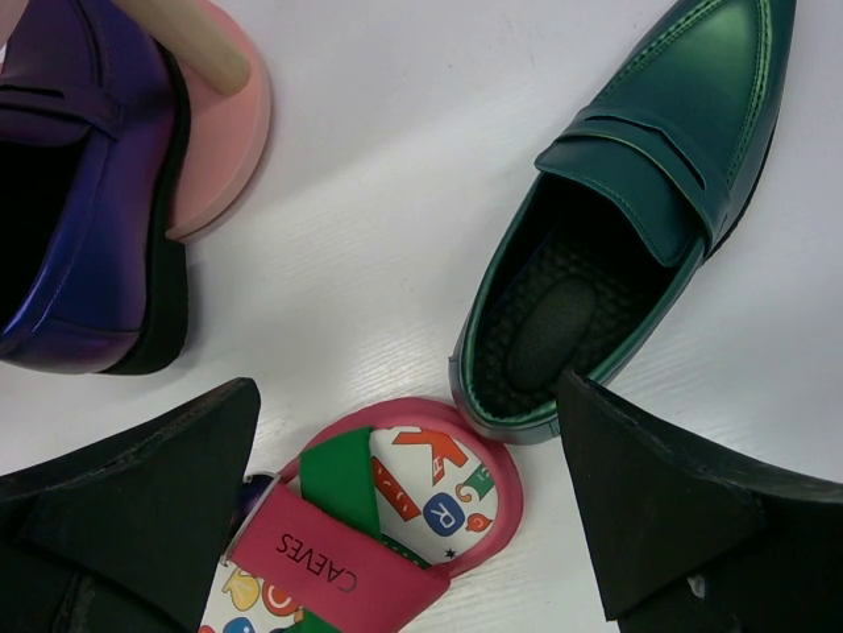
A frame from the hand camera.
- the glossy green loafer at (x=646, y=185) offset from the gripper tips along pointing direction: 0.11 metres
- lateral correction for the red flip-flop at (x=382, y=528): left
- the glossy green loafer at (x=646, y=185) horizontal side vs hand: right
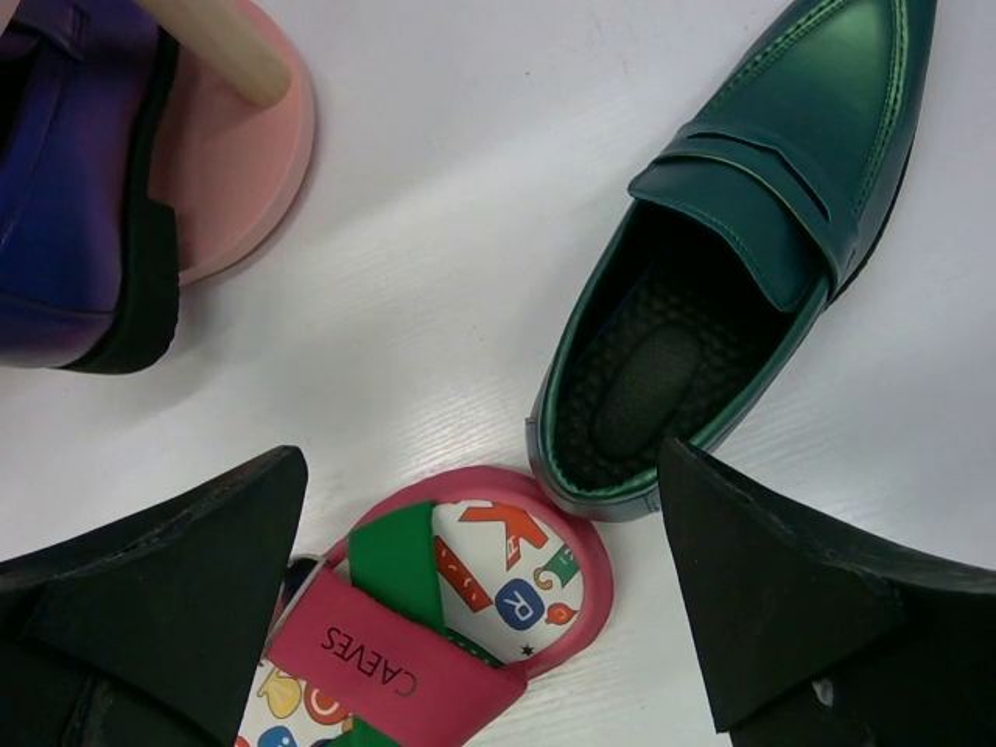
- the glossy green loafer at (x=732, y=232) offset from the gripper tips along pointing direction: 0.10 metres
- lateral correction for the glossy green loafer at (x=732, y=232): right
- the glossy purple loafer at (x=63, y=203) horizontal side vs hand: left
